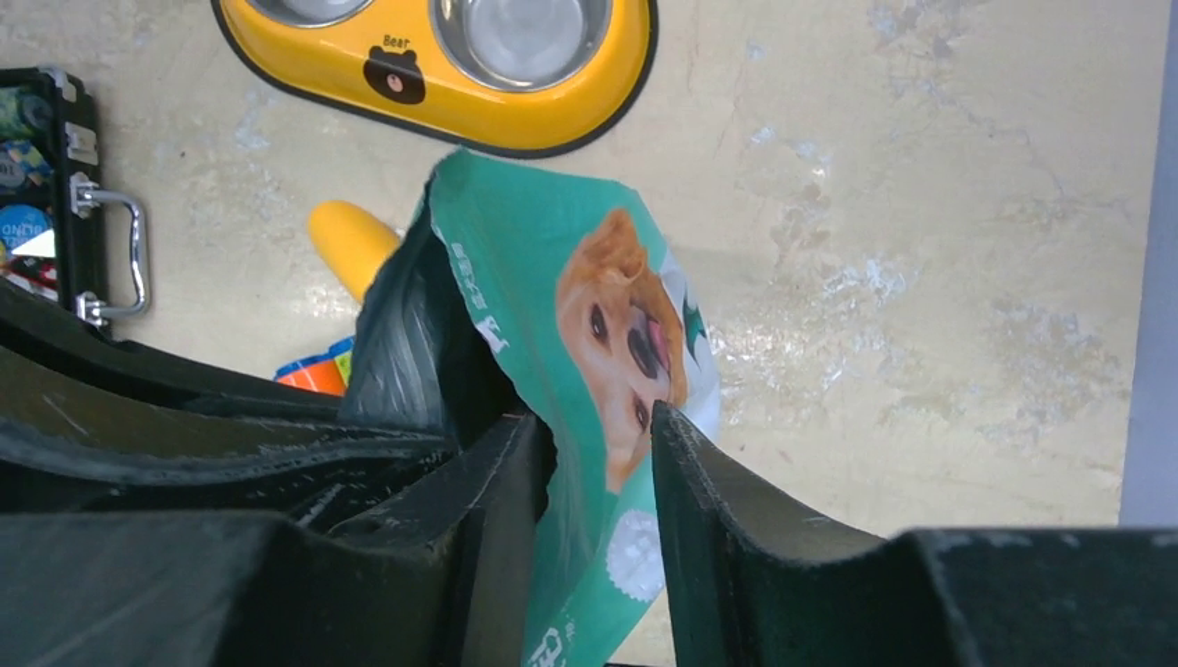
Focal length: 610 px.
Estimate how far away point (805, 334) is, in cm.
50.2
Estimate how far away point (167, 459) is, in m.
0.086
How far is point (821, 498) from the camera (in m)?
0.504
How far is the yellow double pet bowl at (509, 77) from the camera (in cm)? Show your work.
True size ~ 32.2 cm
Opposite edges: (264, 79), (645, 79)
Size in pixels = 645 - 264 = 381 px
Depth = focal length * true size / size in pixels = 610 * 32.2 / 381 = 51.6 cm
